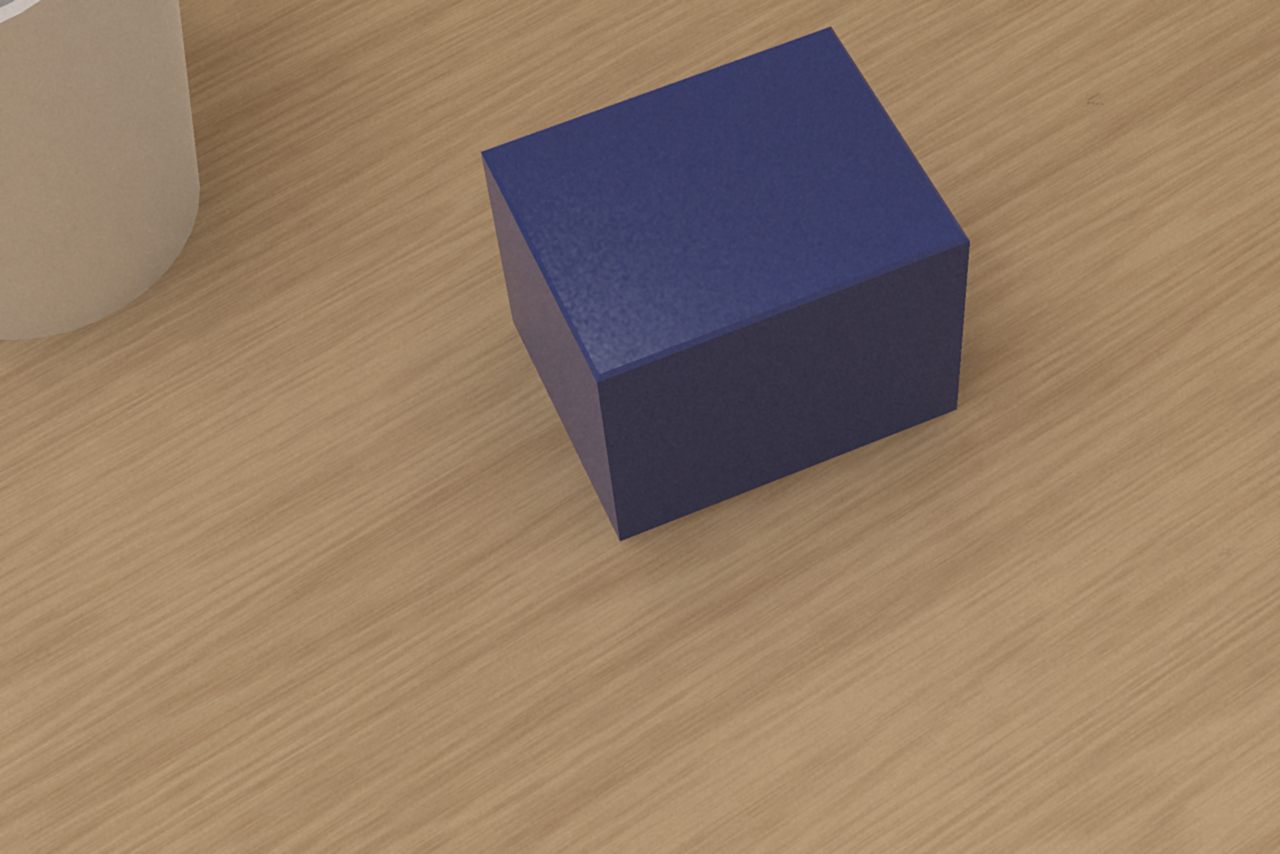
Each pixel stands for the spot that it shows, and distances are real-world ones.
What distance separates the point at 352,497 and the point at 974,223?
12.9 centimetres

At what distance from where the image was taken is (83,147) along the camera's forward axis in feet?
1.331

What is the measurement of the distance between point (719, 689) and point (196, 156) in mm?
161

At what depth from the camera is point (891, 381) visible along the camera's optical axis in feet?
1.337

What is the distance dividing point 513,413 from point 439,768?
72mm

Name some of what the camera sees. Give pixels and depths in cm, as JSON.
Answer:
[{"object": "box", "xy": [730, 279], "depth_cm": 38.1}]

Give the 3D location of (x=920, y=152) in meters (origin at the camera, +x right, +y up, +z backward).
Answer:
(0.055, 0.054, -0.459)

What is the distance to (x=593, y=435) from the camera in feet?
1.302

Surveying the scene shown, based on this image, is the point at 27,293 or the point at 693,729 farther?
the point at 27,293

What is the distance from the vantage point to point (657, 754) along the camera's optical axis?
39.0 cm

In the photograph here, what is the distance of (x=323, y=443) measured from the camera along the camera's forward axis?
0.430m

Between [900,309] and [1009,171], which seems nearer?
[900,309]

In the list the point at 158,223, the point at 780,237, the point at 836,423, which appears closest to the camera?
the point at 780,237

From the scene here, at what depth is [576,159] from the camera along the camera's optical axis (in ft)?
1.305

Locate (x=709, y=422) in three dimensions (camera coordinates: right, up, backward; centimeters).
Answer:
(1.2, 0.1, -39.5)

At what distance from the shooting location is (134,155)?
420 mm

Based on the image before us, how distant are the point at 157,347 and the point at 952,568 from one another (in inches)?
6.14

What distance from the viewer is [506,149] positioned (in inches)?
15.75
